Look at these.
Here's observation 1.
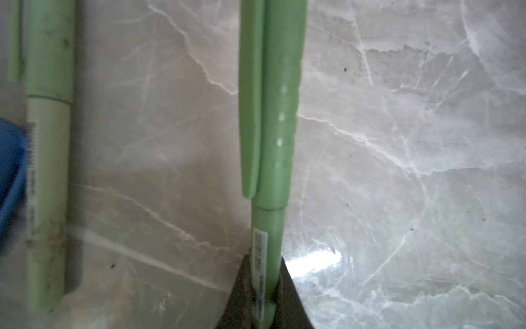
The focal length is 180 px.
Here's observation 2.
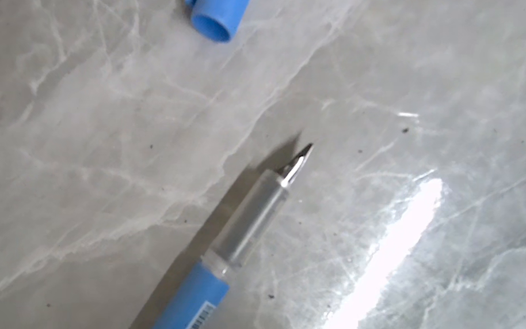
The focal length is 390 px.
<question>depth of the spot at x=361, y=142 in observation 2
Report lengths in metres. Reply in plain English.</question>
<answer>Somewhere near 0.128 m.</answer>
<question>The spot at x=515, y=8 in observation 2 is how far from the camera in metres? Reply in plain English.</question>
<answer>Looks like 0.144 m.</answer>
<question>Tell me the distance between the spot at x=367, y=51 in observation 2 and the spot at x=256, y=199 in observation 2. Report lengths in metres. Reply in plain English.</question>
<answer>roughly 0.056 m</answer>
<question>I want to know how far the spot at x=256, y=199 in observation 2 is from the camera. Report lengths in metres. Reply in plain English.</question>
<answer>Somewhere near 0.112 m.</answer>
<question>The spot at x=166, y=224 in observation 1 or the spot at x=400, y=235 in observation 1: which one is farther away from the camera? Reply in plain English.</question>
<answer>The spot at x=400, y=235 in observation 1 sits farther back.</answer>
